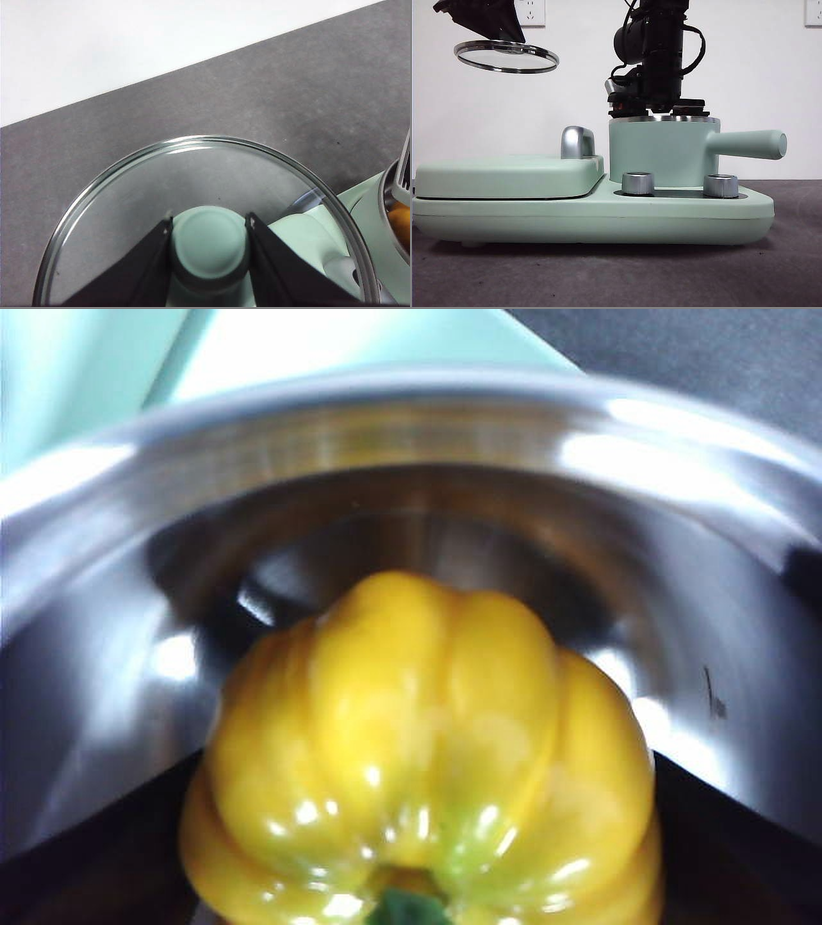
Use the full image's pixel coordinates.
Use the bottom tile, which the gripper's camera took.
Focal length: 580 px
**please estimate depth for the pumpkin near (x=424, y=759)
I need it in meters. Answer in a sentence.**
The pumpkin near (x=424, y=759) appears at a camera distance of 0.073 m.

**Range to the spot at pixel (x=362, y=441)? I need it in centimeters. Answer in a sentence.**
The spot at pixel (x=362, y=441) lies at roughly 10.0 cm from the camera.

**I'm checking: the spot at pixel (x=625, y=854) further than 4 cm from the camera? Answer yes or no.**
yes

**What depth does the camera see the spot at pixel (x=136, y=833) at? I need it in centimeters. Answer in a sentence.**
From the lens, the spot at pixel (x=136, y=833) is about 8.6 cm away.

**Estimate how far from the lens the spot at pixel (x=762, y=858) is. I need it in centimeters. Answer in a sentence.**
The camera is separated from the spot at pixel (x=762, y=858) by 7.6 cm.

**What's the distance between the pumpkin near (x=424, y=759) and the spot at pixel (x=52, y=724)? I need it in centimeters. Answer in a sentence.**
The vector from the pumpkin near (x=424, y=759) to the spot at pixel (x=52, y=724) has a length of 8.1 cm.

